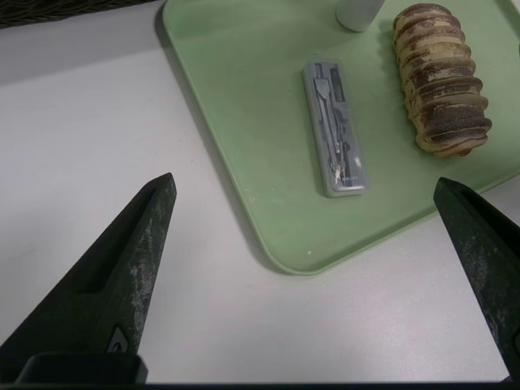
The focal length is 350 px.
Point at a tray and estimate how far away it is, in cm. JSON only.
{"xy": [245, 41], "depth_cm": 31.0}
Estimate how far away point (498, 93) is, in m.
0.360
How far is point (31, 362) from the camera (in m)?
0.059
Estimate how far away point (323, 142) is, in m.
0.286
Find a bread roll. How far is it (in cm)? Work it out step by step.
Location: (447, 103)
Endpoints: (403, 91), (474, 69)
Size in the image = sqrt((474 - 403)^2 + (91 - 69)^2) = 74 px
Physical size: about 6.4 cm
Distance = focal length * physical size / size in the image = 350 * 6.4 / 74 = 30.3 cm
